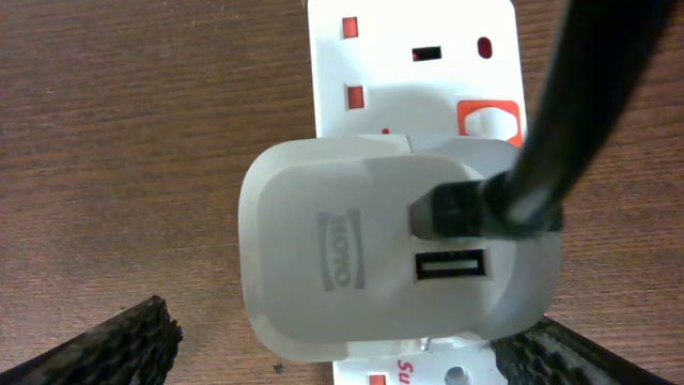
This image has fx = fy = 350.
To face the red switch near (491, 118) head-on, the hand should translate 49 mm to the right and 46 mm up.
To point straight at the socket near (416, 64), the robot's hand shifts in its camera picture up.
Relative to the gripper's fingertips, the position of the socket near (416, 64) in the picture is higher.
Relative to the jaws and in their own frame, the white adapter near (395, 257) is 12 mm to the right, 27 mm up and 10 mm back.
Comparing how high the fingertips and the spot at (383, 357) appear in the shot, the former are higher.
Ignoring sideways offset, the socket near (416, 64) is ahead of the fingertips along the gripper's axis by 48 mm.
